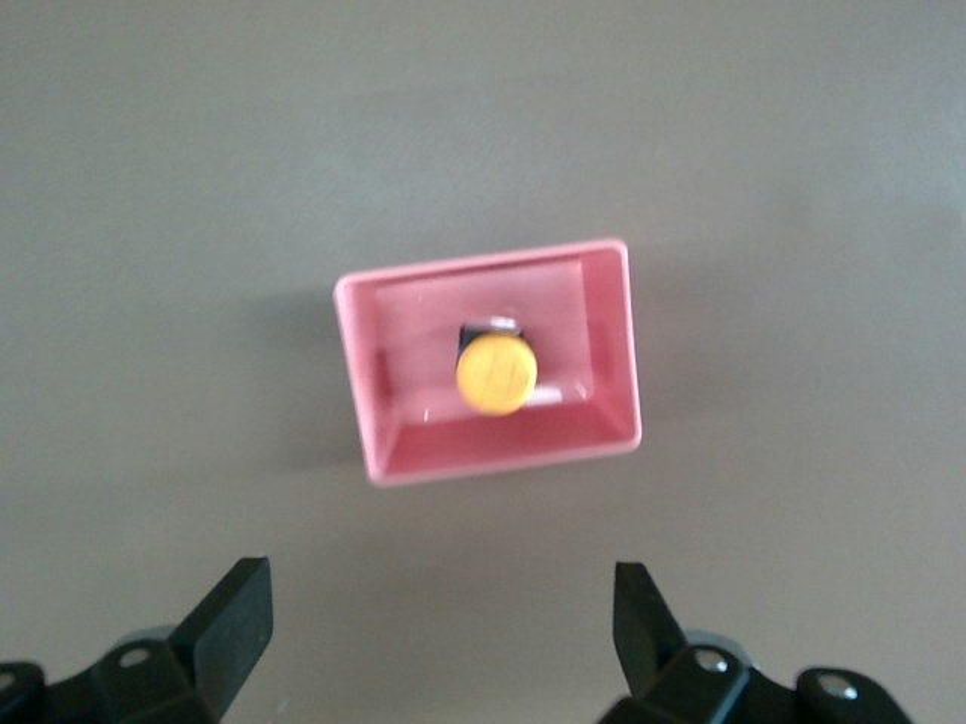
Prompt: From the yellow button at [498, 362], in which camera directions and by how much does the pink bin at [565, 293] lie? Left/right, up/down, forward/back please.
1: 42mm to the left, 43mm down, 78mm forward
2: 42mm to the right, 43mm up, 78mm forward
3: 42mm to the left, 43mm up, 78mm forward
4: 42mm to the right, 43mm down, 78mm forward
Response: 2

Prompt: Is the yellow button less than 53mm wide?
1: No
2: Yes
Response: 2

